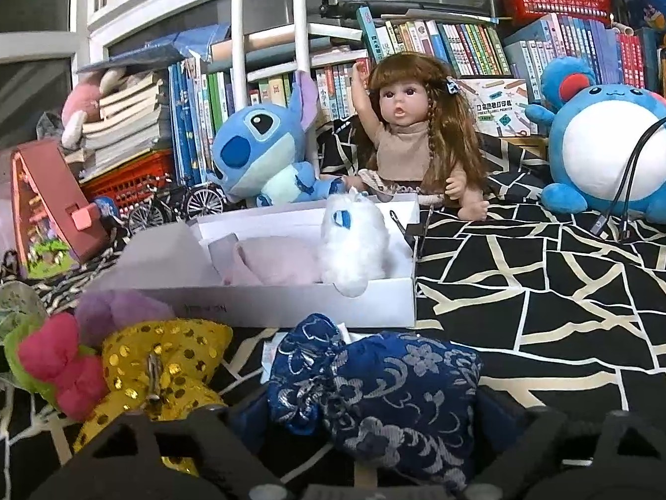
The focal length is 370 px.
true length of the blue brocade pouch (centimeters):
8.3
the pale pink cloth at (x=273, y=266) ↔ the blue brocade pouch at (x=382, y=395) distance (centimeters):
15.1
the pale pink cloth/the bow closer to camera:
bow
